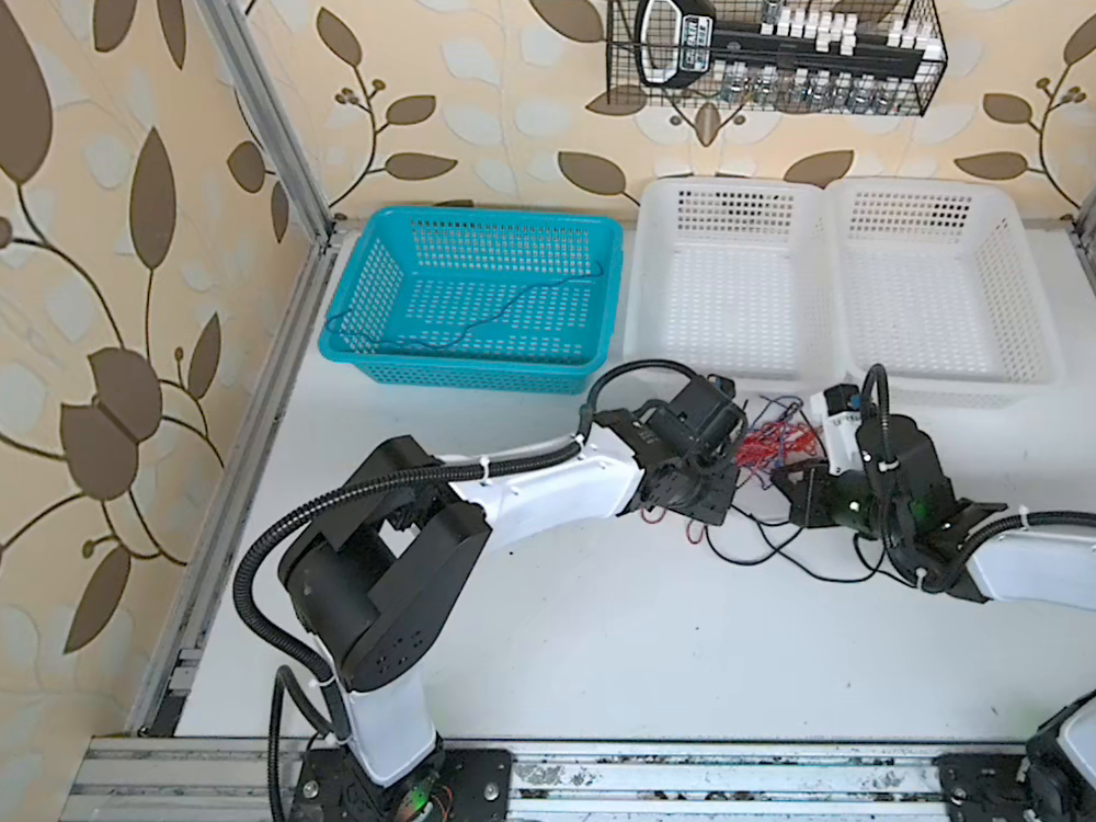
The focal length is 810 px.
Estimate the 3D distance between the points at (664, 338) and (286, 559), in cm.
65.6
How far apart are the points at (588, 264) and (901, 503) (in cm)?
57.0
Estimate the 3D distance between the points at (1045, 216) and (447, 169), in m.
0.909
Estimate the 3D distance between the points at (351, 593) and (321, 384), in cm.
62.7
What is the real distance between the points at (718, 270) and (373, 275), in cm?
47.8
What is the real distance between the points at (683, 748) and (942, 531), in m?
0.330
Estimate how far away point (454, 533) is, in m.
0.470
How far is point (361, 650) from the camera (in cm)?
46.1
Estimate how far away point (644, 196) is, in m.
1.133
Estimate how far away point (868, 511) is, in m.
0.768
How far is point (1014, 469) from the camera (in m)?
0.972
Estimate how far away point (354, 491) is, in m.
0.451
